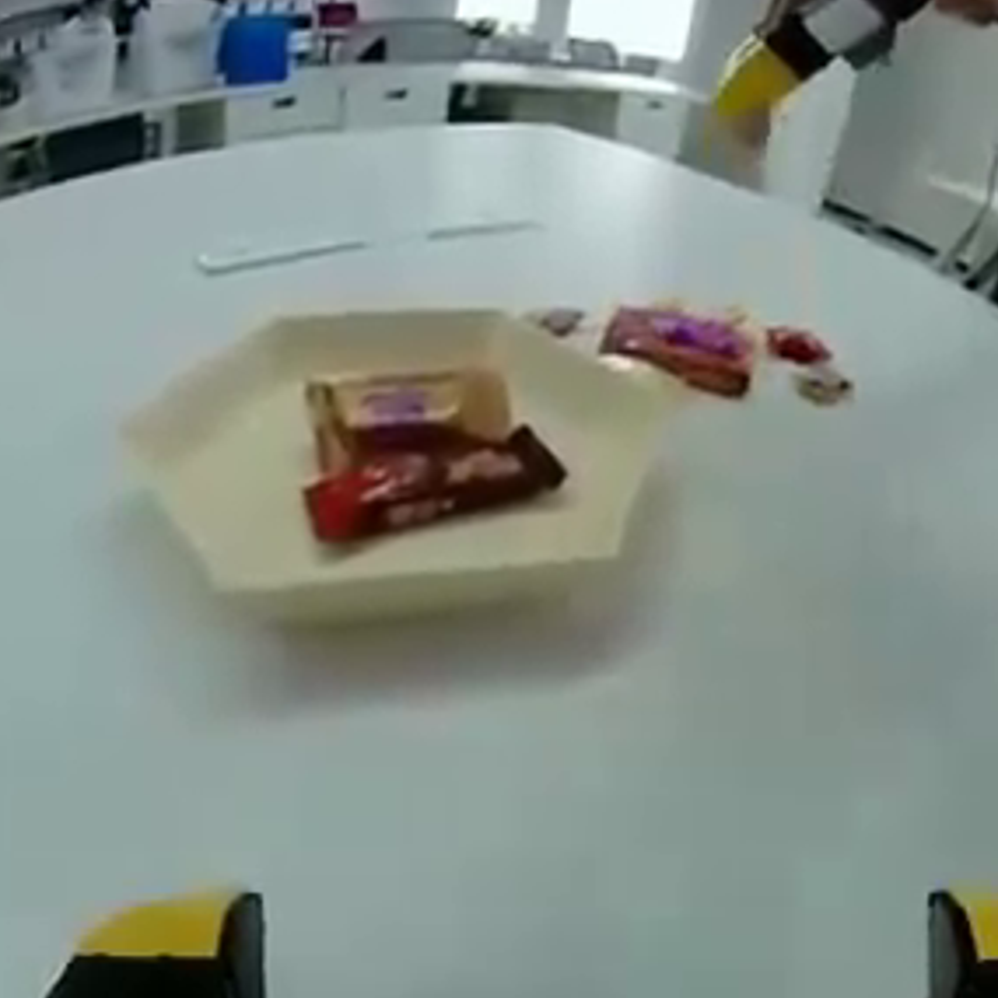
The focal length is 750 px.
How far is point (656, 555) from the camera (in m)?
0.269
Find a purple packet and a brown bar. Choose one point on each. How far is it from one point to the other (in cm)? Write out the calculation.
Purple packet: pixel (677, 344), depth ≈ 38.3 cm
Brown bar: pixel (397, 397), depth ≈ 26.9 cm
Offset across the image ≈ 13.2 cm
Depth offset = 38.3 - 26.9 = 11.4 cm
Distance = sqrt(offset across the image^2 + depth offset^2) = sqrt(13.2^2 + 11.4^2) = 17.4 cm
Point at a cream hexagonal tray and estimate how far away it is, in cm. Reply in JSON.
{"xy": [225, 509], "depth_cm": 24.6}
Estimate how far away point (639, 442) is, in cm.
29.5
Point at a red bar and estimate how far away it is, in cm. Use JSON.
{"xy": [428, 481], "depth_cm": 24.9}
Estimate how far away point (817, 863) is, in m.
0.182
